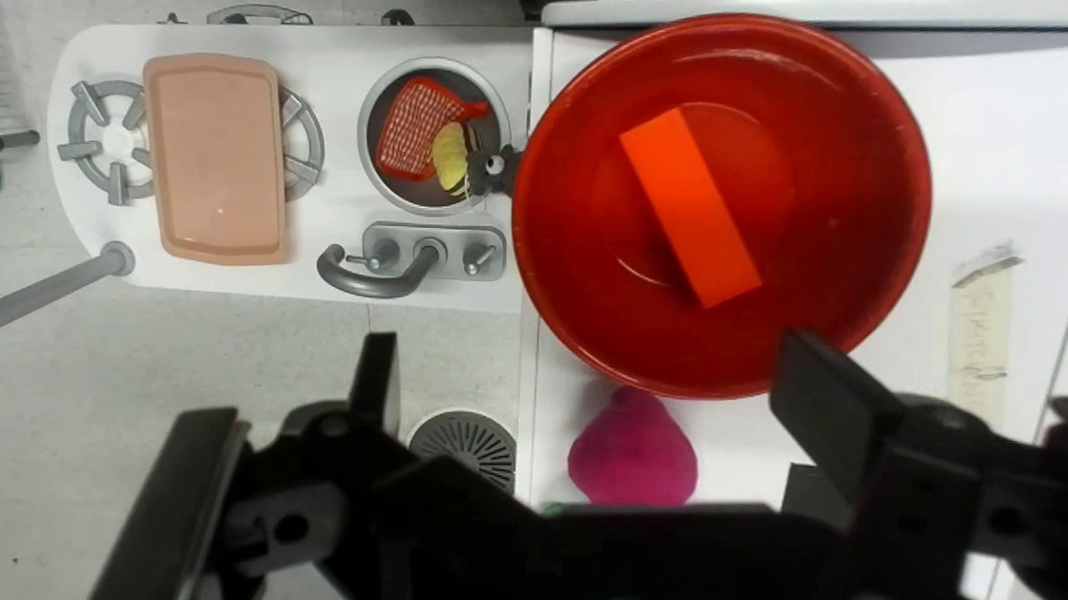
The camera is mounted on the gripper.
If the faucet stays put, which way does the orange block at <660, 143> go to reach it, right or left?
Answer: Left.
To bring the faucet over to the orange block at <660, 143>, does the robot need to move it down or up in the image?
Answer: Up.
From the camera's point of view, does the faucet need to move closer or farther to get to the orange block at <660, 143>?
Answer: Closer.
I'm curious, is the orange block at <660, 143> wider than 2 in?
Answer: No.
